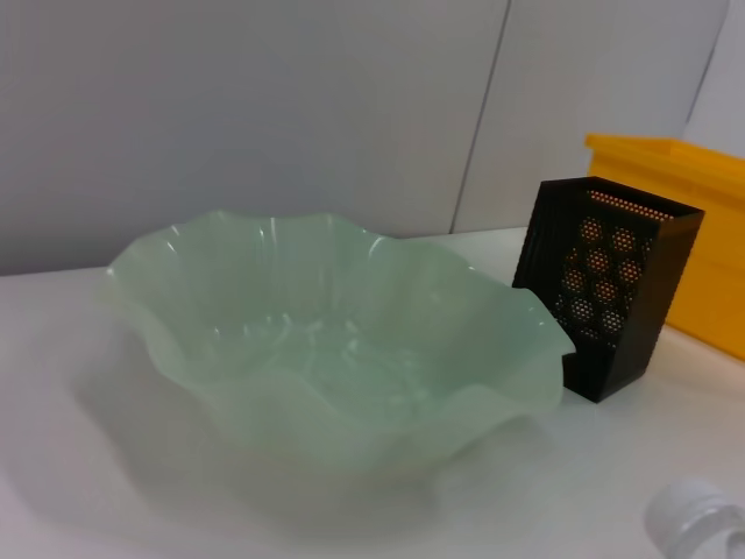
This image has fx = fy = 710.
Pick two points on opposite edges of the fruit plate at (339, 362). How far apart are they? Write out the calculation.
Physical span ≈ 20.4 cm
Edge pixels: (111, 281), (555, 404)
Span in pixels = √((555 − 111)² + (404 − 281)²) = 461 px
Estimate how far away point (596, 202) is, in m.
0.39
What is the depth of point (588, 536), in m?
0.29
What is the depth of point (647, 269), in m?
0.38
